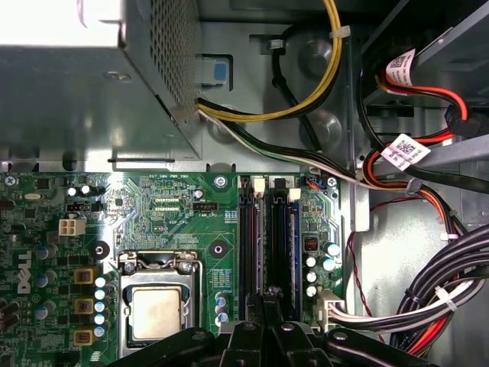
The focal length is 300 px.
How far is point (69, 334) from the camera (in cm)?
18.7
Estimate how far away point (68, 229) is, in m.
0.180
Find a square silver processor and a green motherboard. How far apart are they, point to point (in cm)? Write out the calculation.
Square silver processor: at (155, 319), depth ≈ 18.4 cm
Green motherboard: at (70, 225), depth ≈ 18.2 cm
Difference in the image plane ≈ 7.7 cm
Depth difference = 18.4 − 18.2 = 0.2 cm
Total distance = √(difference in the image plane² + depth difference²) = √(7.7² + 0.2²) = 7.7 cm
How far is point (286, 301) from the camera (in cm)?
17.5
